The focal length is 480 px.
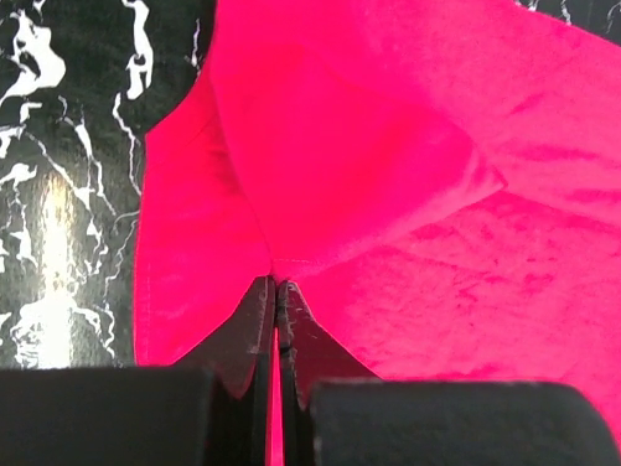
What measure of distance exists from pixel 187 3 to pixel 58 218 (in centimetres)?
14.1

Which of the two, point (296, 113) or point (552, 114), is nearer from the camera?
point (296, 113)

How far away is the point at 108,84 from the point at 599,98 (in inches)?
12.92

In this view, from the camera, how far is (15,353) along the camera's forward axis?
0.27 meters

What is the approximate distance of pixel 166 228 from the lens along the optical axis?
0.28 meters

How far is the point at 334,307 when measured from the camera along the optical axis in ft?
1.05

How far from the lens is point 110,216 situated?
27.0 cm

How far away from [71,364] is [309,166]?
0.593 ft

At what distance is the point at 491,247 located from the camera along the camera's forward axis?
34.8 cm

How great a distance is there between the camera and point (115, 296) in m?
0.28

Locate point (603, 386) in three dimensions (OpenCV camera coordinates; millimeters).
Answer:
(237, 124, 404)

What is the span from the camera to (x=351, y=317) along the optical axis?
12.80 inches

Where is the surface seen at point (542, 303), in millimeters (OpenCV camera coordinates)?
(173, 53, 371)

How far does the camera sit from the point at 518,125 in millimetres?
329

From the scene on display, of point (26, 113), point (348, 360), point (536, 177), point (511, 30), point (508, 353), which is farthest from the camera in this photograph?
point (508, 353)

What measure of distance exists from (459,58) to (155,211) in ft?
0.69

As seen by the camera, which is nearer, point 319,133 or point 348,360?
point 348,360

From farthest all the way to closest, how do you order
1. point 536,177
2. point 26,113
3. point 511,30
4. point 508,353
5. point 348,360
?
1. point 508,353
2. point 536,177
3. point 511,30
4. point 26,113
5. point 348,360

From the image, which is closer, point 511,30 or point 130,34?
point 130,34

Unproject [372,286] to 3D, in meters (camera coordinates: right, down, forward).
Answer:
(0.041, 0.036, 0.327)

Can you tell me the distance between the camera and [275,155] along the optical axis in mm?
255

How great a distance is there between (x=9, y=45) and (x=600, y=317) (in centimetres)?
44.6

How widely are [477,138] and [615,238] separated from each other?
15.5 cm
